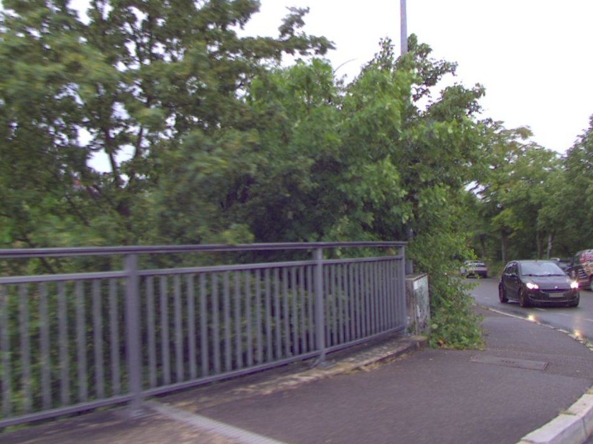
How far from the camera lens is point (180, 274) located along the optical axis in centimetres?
485

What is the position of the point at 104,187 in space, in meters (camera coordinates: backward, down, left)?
(-6.99, -0.38, 2.18)

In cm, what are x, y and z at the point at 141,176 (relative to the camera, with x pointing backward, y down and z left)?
(-697, -50, 176)

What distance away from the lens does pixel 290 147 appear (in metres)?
8.09

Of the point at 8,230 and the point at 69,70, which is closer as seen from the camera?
the point at 69,70

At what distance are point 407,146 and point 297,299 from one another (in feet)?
15.8

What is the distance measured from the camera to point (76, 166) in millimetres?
6408

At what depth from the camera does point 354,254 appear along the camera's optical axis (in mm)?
8087

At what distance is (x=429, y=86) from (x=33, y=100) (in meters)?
6.42

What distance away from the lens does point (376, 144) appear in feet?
33.4

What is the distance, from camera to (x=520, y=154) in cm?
4518

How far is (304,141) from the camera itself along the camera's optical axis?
736cm

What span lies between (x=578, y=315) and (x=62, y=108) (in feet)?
45.7

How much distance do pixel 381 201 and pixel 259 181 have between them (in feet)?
7.11

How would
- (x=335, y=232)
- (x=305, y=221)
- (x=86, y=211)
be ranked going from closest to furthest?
(x=86, y=211)
(x=335, y=232)
(x=305, y=221)

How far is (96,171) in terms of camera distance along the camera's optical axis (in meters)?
7.69

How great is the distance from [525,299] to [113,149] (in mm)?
15868

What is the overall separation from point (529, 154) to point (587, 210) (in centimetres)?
1069

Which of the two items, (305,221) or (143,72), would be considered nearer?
(143,72)

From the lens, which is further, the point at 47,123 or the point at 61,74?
the point at 47,123

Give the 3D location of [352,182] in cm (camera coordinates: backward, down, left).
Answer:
(-846, -51, -73)

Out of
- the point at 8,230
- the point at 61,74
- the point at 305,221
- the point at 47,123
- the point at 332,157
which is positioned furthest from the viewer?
the point at 305,221

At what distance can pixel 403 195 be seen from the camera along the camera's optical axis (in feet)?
30.1
